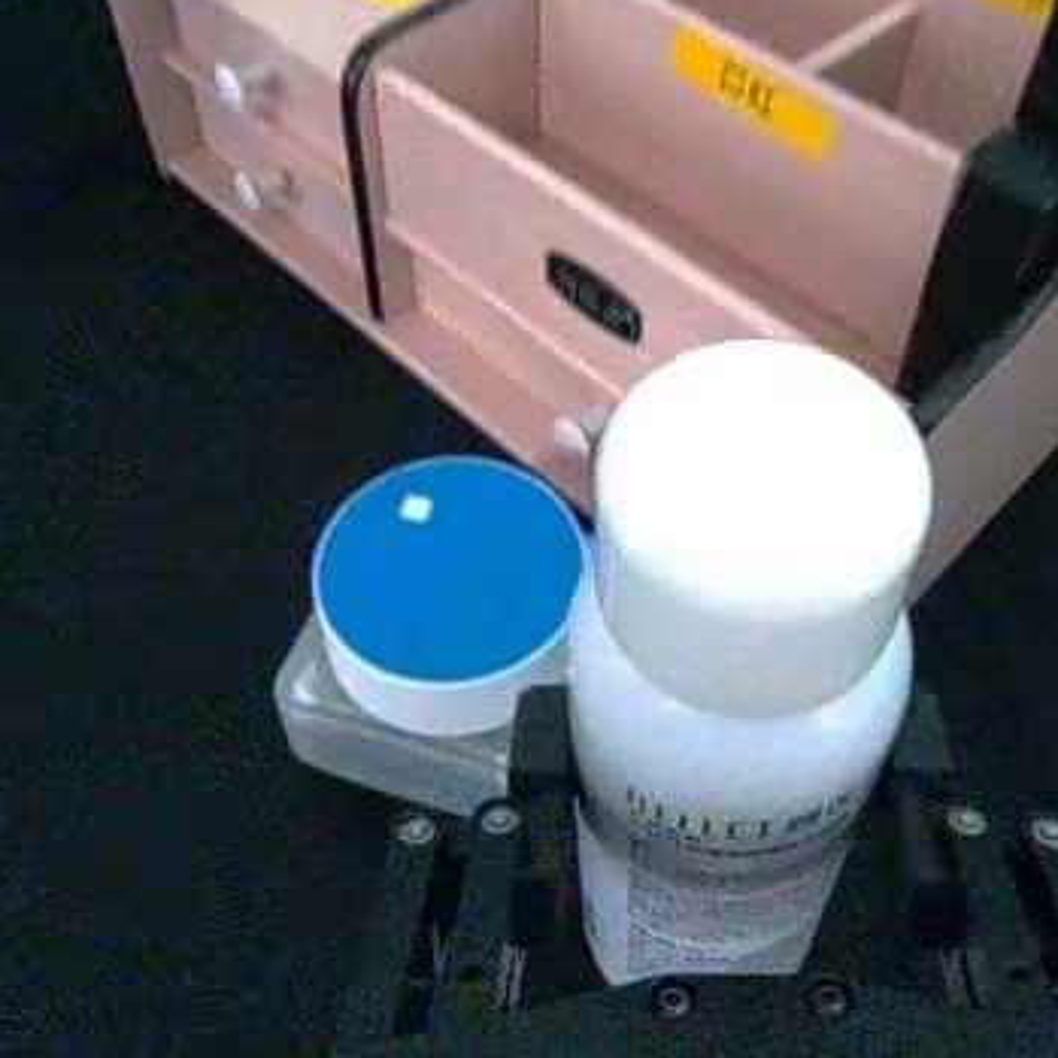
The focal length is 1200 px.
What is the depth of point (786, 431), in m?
0.120
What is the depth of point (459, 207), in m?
0.296
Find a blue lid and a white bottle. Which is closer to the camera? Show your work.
Blue lid: at (450, 559), depth ≈ 23.6 cm
White bottle: at (741, 644), depth ≈ 11.6 cm
Comparison: 11.6 < 23.6
Closer: white bottle
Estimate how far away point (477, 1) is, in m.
0.306
